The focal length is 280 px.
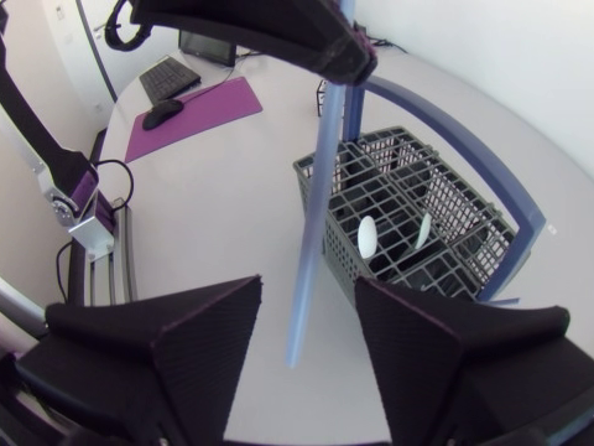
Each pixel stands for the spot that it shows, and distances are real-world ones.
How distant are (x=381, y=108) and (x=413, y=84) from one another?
17.1 centimetres

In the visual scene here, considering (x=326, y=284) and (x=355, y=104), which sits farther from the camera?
(x=326, y=284)

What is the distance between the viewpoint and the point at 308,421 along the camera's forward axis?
0.240 meters

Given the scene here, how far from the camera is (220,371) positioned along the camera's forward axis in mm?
85

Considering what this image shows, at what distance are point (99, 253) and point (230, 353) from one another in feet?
1.251

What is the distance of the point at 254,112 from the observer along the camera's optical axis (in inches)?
23.57

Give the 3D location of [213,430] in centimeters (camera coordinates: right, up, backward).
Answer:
(-3.0, -7.3, -7.6)

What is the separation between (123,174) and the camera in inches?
21.00

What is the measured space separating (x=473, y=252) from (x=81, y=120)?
2857mm

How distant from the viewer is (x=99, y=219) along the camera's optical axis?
340 mm

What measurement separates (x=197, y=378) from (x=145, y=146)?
2.136ft

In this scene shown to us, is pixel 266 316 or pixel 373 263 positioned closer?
pixel 373 263

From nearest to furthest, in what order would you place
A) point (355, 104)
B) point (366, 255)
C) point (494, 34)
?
point (366, 255) → point (355, 104) → point (494, 34)

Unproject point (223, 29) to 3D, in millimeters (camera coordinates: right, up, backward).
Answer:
(-24, 60, -71)

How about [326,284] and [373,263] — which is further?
[326,284]

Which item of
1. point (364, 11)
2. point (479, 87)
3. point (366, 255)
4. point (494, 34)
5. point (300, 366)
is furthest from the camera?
point (364, 11)

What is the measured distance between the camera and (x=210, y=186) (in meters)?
0.468

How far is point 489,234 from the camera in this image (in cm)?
21.8

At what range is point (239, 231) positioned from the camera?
15.86 inches

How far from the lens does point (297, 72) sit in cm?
71.9

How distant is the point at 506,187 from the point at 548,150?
0.558 m

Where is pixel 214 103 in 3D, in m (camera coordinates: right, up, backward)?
(-0.215, 0.303, -0.656)

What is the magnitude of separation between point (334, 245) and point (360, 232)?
83 mm
